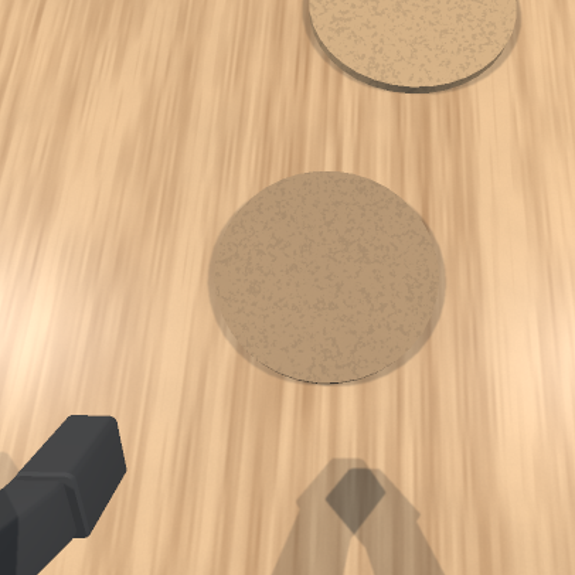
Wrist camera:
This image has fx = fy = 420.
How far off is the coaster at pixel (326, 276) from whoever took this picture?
16.5 centimeters
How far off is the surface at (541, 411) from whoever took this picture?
14.8 centimeters
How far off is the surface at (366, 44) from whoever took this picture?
19.7 centimeters
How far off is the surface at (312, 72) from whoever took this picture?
19.9 centimeters
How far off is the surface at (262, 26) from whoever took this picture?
20.9 centimeters
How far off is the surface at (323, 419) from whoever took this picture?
15.2 centimeters
